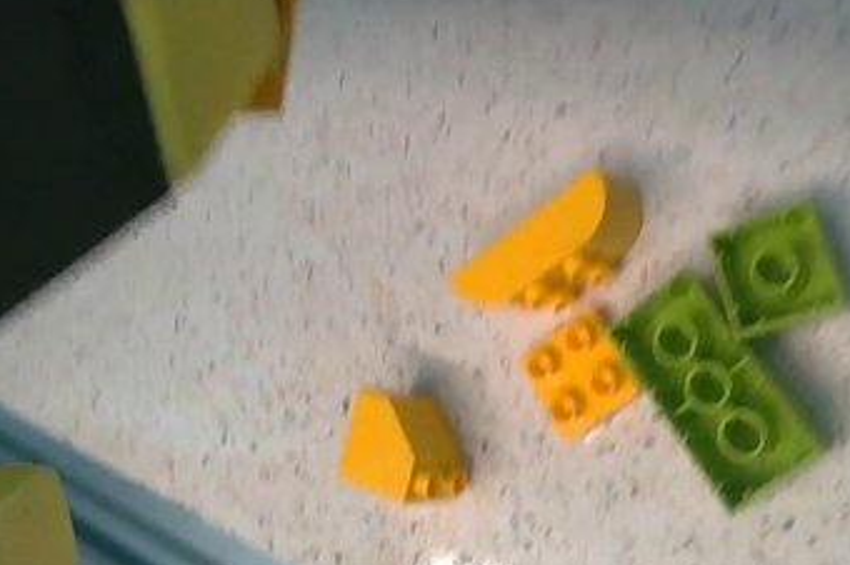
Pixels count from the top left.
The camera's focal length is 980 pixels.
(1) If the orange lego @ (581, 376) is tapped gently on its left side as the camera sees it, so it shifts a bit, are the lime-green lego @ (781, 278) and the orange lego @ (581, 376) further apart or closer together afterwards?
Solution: closer together
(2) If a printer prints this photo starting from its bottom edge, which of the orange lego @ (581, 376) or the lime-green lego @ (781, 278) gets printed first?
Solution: the orange lego
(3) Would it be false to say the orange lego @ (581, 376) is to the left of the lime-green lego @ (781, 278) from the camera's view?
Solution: no
